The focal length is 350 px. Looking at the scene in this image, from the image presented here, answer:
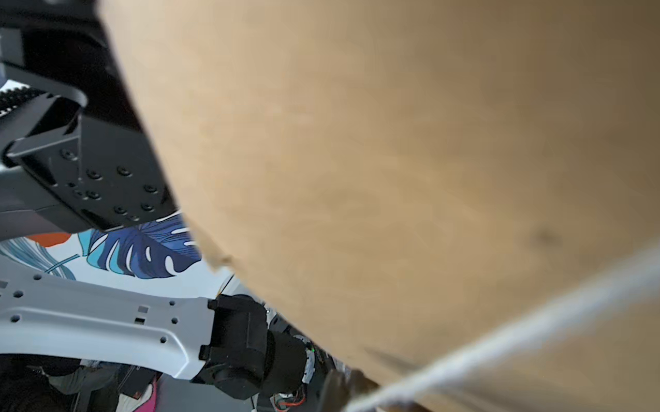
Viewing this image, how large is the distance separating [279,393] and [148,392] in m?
0.488

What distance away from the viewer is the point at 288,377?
0.421 metres

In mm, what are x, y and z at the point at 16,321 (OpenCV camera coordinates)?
(-241, 83, 285)

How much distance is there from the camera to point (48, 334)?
29.5 centimetres

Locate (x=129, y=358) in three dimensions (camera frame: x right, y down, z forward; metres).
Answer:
(-0.181, 0.128, 0.330)

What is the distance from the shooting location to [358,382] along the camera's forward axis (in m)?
0.086

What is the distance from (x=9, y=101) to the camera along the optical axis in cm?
19.5

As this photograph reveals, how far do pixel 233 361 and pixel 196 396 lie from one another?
0.353m

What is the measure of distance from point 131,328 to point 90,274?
37.0 centimetres

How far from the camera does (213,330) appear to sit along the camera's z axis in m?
0.371

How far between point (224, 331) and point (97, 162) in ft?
0.809

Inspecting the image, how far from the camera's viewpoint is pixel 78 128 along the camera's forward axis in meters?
0.168

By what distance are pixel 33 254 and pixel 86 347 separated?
37.1cm

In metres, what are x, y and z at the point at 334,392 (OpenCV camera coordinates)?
(0.001, 0.041, 0.084)

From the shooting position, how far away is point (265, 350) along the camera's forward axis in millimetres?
397

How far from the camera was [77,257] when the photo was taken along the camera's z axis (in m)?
0.599

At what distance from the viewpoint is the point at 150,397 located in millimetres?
750
